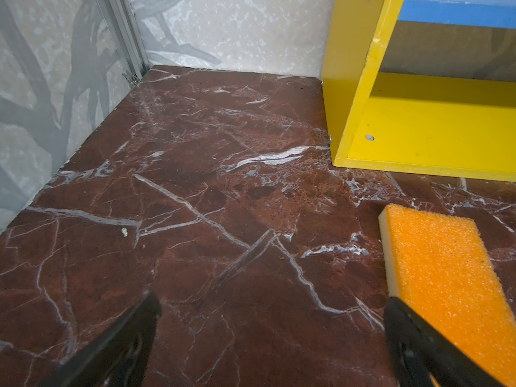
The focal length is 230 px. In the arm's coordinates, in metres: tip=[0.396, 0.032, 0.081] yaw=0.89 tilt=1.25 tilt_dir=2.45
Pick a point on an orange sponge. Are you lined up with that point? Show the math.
Orange sponge: at (441, 277)
Where the gripper would land if lowered vertically: (265, 349)
Error right in the picture ≈ 0.120 m
Error up in the picture ≈ 0.034 m
Picture right, in the arm's axes = (cos(yaw), sin(yaw)) = (cos(0.89), sin(0.89)) = (0.629, 0.777)
Picture up, in the arm's axes = (-sin(yaw), cos(yaw)) = (-0.777, 0.629)
Move = error right × picture right + error up × picture up = 0.120 × (0.629, 0.777) + 0.034 × (-0.777, 0.629) = (0.049, 0.115) m
Goal = tip + move = (0.396, 0.032) + (0.049, 0.115) = (0.445, 0.147) m
Distance to move = √(0.049² + 0.115²) = 0.125 m
Lined up (within 0.02 m)? 0.125 ≥ 0.02, so no
